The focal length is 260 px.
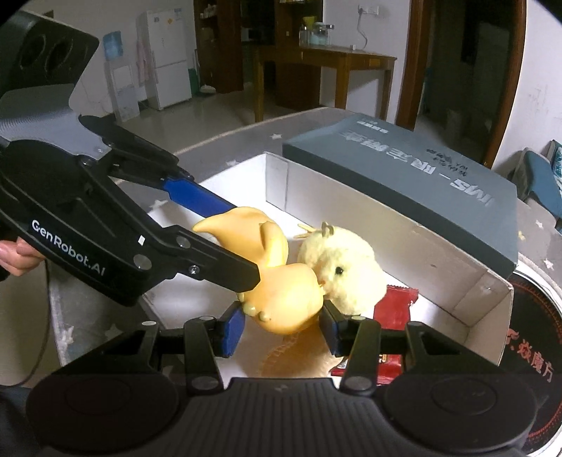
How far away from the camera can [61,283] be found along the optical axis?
0.22 meters

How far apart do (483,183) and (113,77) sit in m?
3.73

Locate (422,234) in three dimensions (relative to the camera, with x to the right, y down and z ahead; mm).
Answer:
(119, -6, 194)

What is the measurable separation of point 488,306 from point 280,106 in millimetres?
2900

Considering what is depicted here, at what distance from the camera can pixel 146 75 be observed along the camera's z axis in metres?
2.60

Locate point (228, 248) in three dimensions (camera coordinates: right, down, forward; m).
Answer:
(-0.031, 0.004, 0.158)

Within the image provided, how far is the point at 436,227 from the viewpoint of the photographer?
205mm

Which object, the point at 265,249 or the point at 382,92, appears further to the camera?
the point at 382,92

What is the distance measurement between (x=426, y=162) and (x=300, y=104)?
8.244ft

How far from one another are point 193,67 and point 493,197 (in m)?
3.99

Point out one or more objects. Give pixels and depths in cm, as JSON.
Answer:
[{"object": "red snack packet", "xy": [393, 306], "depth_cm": 18.4}, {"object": "fluffy chick", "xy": [348, 271], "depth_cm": 16.7}]

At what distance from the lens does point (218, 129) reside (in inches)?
85.85

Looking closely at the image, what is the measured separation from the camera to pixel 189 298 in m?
0.22

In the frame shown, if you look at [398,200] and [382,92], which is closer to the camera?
[398,200]

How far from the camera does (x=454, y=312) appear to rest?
198mm

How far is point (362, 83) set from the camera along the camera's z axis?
181.5 cm

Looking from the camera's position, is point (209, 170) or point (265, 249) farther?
point (209, 170)

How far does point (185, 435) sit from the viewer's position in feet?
0.12
